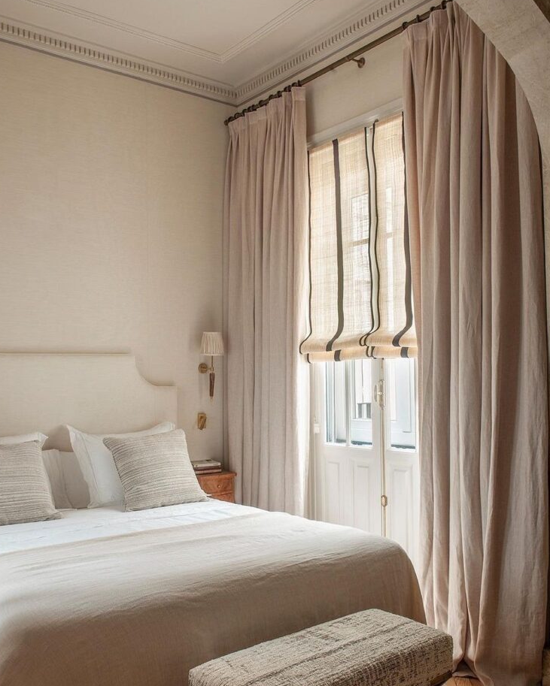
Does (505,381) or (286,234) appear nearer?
(505,381)

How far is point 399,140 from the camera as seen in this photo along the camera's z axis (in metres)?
3.71

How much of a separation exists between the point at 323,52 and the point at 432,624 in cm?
325

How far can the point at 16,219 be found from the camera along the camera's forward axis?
397 centimetres

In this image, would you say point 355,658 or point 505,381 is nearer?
point 355,658

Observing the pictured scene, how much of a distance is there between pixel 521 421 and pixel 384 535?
47.2 inches

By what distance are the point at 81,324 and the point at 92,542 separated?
1718 mm

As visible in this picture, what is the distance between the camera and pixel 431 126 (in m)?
3.33

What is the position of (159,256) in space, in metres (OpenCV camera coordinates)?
(-0.76, -0.57, 4.53)

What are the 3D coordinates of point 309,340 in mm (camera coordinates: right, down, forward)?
(211, -13, 4184)

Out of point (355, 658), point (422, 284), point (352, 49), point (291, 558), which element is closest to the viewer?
point (355, 658)

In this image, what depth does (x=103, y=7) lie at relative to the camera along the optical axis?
3850 mm

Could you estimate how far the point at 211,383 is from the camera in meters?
4.69

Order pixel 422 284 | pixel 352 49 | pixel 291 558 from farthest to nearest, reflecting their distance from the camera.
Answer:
pixel 352 49
pixel 422 284
pixel 291 558

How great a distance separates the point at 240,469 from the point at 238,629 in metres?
2.39

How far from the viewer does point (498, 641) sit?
9.51ft

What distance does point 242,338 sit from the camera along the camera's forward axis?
183 inches

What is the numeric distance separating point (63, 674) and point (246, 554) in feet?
2.84

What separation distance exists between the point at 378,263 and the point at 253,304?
3.48 ft

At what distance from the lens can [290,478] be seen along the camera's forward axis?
417 centimetres

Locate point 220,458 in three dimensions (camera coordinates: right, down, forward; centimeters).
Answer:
(-38, 80, 476)

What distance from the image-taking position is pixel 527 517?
2.82 m

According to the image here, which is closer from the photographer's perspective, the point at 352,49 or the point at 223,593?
the point at 223,593
